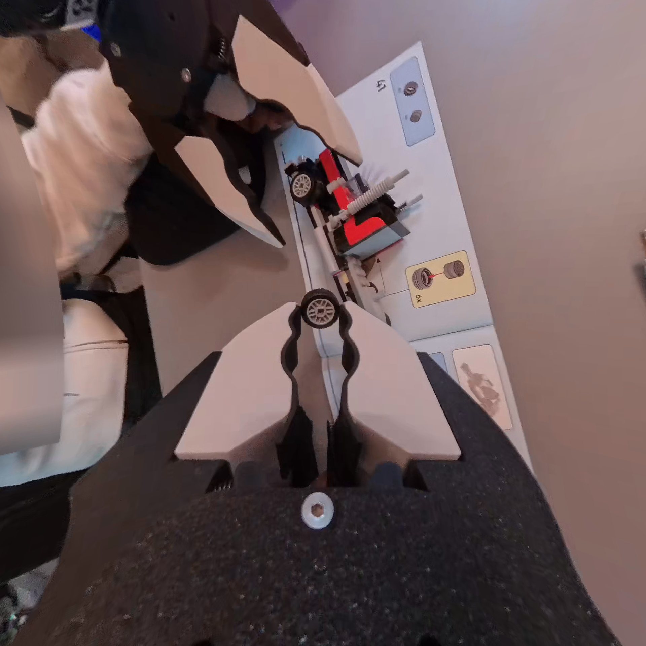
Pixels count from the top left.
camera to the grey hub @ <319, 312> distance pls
14.2 cm or so.
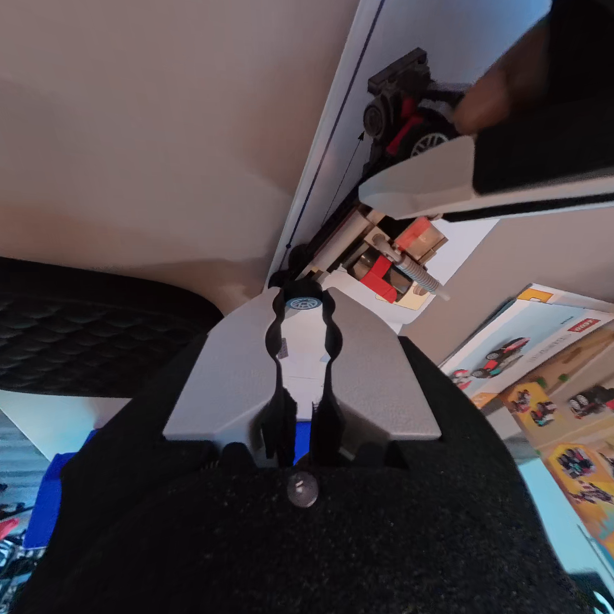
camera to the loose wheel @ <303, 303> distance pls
14.3 cm or so.
